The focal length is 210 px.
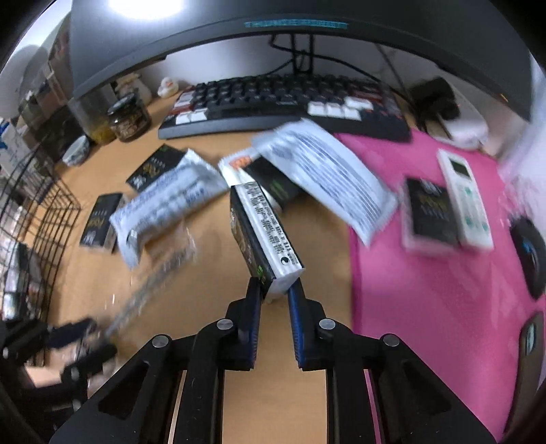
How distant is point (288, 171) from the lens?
138 millimetres

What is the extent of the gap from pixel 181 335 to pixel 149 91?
458mm

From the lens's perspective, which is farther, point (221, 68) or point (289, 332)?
point (221, 68)

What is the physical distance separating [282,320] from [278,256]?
0.188ft

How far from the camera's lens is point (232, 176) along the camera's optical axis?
18.4 cm

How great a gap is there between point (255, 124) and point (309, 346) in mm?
217

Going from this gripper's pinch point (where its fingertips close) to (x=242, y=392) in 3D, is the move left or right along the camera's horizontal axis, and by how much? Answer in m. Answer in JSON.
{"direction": "left", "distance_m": 0.021}

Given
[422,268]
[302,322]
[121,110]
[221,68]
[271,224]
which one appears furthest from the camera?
[221,68]

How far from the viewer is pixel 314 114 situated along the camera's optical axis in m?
0.196

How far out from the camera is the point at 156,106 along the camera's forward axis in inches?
12.19

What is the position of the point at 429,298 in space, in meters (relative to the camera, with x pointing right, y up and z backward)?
(0.117, -0.052, -0.120)

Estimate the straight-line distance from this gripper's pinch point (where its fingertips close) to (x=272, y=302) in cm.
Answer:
1.4

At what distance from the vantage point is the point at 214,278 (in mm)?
147

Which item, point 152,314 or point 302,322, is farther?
point 152,314

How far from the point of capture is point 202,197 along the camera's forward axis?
0.551 ft

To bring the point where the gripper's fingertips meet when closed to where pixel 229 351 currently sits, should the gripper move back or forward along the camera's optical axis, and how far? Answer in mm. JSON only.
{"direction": "back", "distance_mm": 63}

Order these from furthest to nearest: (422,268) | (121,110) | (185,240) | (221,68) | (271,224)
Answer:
1. (221,68)
2. (121,110)
3. (185,240)
4. (422,268)
5. (271,224)

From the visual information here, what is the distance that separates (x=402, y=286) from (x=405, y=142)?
0.163 metres

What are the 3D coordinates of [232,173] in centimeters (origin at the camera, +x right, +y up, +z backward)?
(-3.6, 5.1, -18.6)

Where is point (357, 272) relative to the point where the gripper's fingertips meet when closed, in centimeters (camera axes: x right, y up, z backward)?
(5.8, 0.6, -0.9)

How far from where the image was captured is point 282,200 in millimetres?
152

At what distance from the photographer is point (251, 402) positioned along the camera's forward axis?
10.3cm

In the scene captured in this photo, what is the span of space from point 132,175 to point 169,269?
11.6 cm

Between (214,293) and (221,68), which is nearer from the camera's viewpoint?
(214,293)

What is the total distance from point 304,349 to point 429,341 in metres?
0.115

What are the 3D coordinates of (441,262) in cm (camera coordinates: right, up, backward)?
(13.8, -2.7, -13.0)

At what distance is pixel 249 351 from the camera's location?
0.066 m
